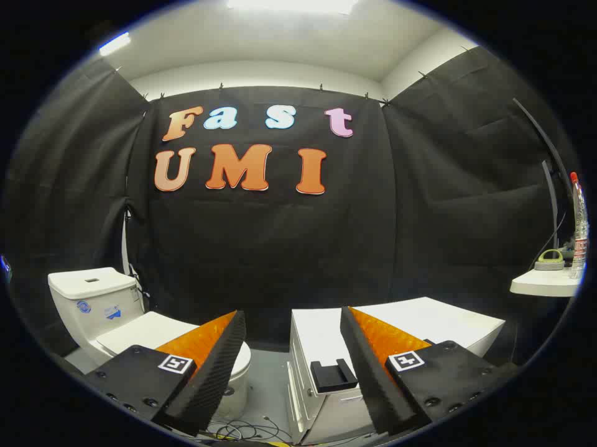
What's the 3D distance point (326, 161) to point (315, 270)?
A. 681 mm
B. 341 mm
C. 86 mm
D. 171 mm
A.
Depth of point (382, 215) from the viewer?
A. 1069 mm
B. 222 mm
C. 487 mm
A.
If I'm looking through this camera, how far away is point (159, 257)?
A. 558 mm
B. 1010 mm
B.
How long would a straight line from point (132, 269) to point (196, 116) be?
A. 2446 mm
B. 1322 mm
B.
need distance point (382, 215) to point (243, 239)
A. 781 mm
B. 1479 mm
A.
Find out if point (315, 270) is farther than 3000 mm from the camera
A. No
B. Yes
A.
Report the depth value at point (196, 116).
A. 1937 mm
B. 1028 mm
B.
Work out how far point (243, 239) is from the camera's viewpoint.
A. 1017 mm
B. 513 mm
A.
